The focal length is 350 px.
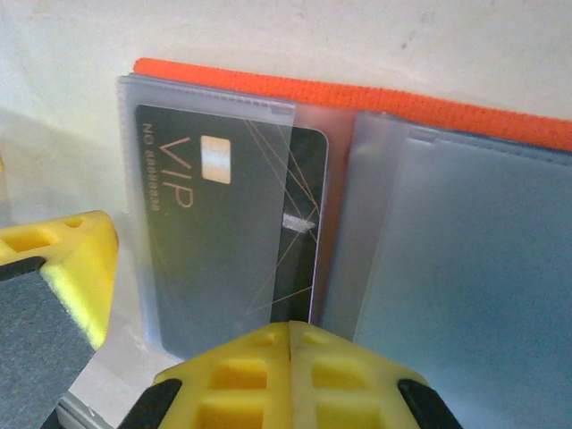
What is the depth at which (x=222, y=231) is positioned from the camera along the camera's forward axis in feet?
0.334

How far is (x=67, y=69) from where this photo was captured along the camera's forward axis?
4.68 inches

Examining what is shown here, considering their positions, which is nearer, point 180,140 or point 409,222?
point 409,222

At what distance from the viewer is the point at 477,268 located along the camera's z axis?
0.241ft

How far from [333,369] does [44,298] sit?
0.071m

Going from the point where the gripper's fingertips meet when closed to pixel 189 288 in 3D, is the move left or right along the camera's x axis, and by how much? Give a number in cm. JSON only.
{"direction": "left", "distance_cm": 3.3}

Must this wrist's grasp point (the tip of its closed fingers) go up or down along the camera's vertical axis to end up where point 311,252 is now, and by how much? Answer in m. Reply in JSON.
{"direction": "up", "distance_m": 0.024}

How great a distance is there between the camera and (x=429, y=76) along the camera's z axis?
2.64 inches

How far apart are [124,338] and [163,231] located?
0.082 m

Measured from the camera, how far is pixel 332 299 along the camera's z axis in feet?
0.308

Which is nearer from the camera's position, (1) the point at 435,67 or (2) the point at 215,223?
(1) the point at 435,67

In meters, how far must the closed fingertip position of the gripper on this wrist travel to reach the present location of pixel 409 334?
0.031

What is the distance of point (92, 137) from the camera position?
4.91 inches

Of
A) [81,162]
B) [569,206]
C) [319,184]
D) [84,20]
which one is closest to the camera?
[569,206]

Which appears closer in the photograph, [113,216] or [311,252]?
[311,252]

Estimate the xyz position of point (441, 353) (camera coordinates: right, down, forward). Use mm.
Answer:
(38, 34, 84)

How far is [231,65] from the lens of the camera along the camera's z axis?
87 millimetres

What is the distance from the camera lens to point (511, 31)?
5.9 centimetres

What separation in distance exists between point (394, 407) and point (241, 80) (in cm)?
7.6

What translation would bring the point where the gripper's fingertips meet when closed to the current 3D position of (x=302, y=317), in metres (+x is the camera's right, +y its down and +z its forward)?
(0.004, -0.004, 0.005)

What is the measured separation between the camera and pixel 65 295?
0.293 feet

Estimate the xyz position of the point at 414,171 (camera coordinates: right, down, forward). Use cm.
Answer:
(2.7, -0.9, 7.2)

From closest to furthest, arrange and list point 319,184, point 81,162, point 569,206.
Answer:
point 569,206, point 319,184, point 81,162

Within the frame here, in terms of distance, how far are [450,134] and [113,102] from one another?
0.331ft

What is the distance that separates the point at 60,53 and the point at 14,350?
0.311 feet

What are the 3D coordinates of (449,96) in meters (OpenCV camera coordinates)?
(0.032, -0.022, 0.067)

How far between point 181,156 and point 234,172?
18 millimetres
